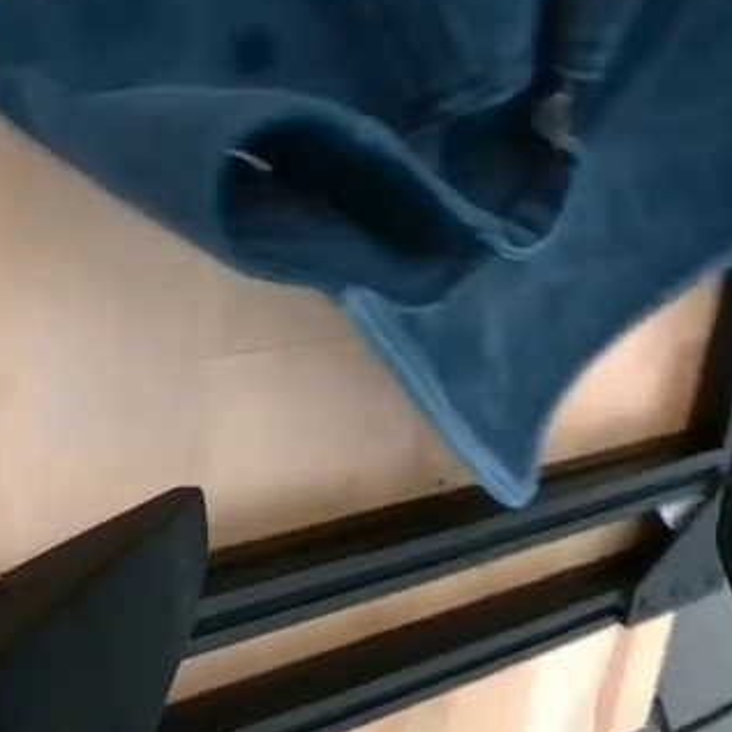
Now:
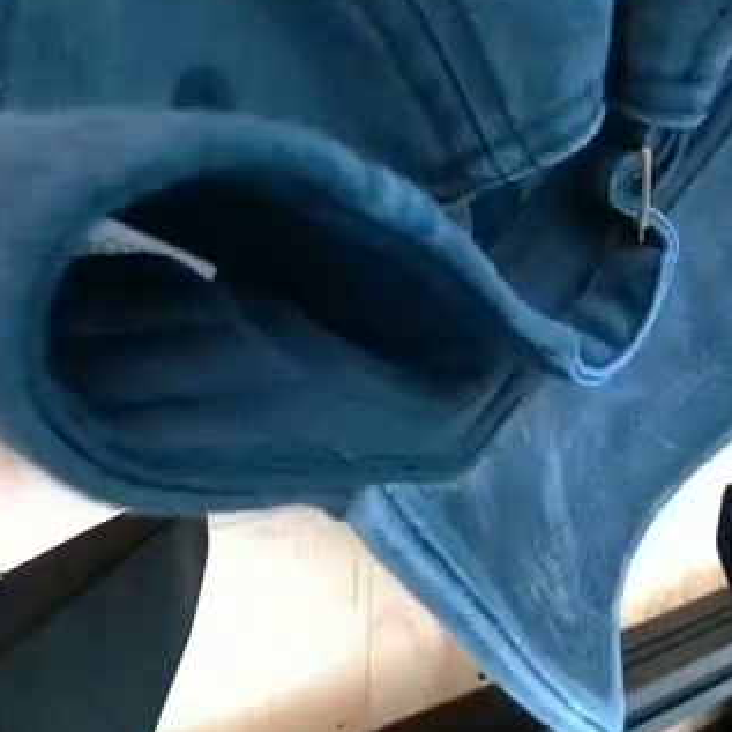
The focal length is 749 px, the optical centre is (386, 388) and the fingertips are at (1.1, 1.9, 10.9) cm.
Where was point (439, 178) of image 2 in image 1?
[417, 110]
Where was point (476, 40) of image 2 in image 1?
[441, 19]
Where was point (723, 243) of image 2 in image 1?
[629, 165]
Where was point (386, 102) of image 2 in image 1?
[382, 55]
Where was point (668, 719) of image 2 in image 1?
[579, 525]
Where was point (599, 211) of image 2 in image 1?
[533, 136]
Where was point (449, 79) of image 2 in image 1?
[424, 43]
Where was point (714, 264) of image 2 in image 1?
[623, 182]
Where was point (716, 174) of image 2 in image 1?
[624, 111]
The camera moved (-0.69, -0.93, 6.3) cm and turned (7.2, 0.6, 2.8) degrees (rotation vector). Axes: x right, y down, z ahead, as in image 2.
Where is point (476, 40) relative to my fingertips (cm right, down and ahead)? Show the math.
In image 1: (441, 19)
Lens distortion: small
Without the rotation = (441, 19) rotated by (-7.2, -0.6, -2.8) degrees = (416, 128)
Parallax in y = 128 - 40 = 88 px
Pixels from centre = 128 - 388 = -260 px
Depth = (focal length * move down - pixels from centre * move ahead) / parallax = (749 * (-0.93) - (-260) * 6.3) / 88 = (-696.57 - (-1638)) / 88 = 941.43 / 88 = 10.7 cm
Right of the camera = (x - centre x) * depth / focal length = (476 - 386) * 10.7 / 749 = 1.3 cm
Down from the camera = (y - centre y) * depth / focal length = (40 - 388) * 10.7 / 749 = -5.0 cm
Offset = (right, down, depth) - fingertips = (1.3, -5.0, 10.7) - (1.1, 1.9, 10.9) = (0.2, -6.9, -0.2) cm
If I closed now, would that point be between the fingertips? no
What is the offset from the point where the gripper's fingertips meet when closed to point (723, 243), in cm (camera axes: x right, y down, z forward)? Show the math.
In image 1: (629, 165)
Lens distortion: small
Without the rotation = (629, 165) rotated by (-7.2, -0.6, -2.8) degrees = (605, 254)
Parallax in x = 605 - 723 = -118 px
Pixels from centre = 605 - 386 = 219 px
Depth = (focal length * move right - pixels from centre * move ahead) / parallax = (749 * (-0.69) - 219 * 6.3) / (-118) = (-516.81 - 1379.7) / (-118) = -1896.51 / (-118) = 16.1 cm
Right of the camera = (x - centre x) * depth / focal length = (723 - 386) * 16.1 / 749 = 7.2 cm
Down from the camera = (y - centre y) * depth / focal length = (243 - 388) * 16.1 / 749 = -3.1 cm
Offset = (right, down, depth) - fingertips = (7.2, -3.1, 16.1) - (1.1, 1.9, 10.9) = (6.1, -5.0, 5.2) cm
If I closed now, would that point be between the fingertips? no
